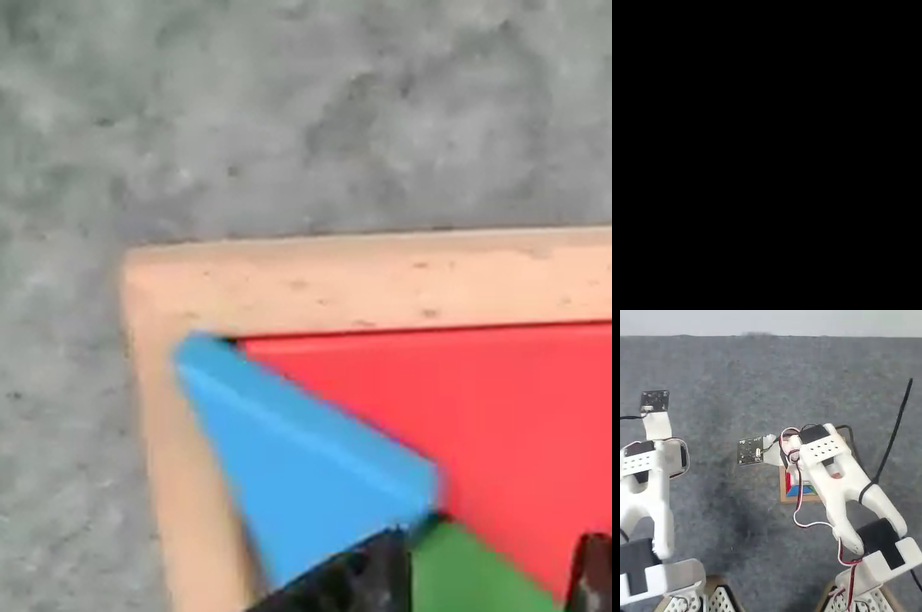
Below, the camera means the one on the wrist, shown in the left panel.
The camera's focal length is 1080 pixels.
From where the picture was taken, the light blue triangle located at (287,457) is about 6 inches away.
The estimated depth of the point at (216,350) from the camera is 6 inches.
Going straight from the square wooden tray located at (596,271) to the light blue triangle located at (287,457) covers 2 inches.
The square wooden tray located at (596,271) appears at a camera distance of 5 inches.
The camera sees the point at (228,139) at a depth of 6 inches.
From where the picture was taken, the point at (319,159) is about 6 inches away.
